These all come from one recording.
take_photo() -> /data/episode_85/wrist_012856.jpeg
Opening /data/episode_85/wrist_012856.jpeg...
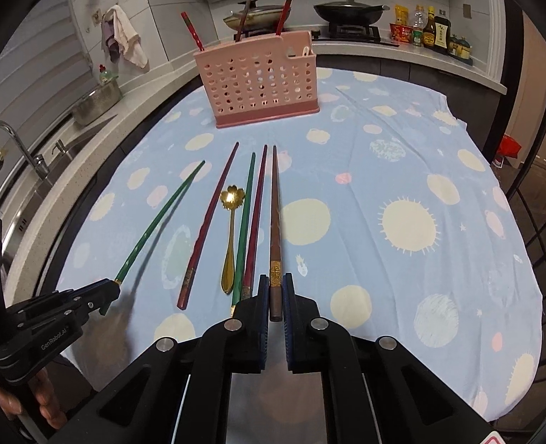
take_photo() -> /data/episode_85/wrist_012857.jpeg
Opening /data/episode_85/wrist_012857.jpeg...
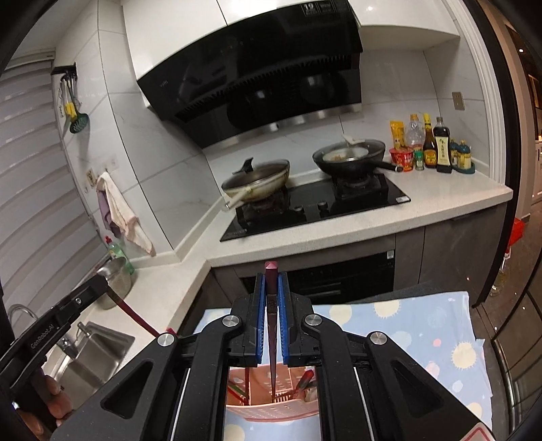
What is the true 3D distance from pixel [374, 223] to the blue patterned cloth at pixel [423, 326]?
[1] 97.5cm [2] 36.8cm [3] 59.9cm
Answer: 2
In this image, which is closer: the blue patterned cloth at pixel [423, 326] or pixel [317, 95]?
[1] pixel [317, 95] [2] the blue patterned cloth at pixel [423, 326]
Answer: 2
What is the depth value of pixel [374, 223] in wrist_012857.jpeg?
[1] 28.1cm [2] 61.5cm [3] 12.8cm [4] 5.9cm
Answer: 2
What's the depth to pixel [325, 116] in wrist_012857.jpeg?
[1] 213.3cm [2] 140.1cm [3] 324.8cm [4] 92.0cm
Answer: 4
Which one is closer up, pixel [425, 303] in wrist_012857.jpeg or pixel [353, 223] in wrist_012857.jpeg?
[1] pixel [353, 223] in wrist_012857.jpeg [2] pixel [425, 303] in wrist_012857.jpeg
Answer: 2
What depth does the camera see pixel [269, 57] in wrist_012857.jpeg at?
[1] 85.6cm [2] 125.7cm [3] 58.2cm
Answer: 3
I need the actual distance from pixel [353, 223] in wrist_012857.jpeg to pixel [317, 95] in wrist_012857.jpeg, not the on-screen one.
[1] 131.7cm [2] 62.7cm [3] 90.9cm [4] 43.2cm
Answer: 2
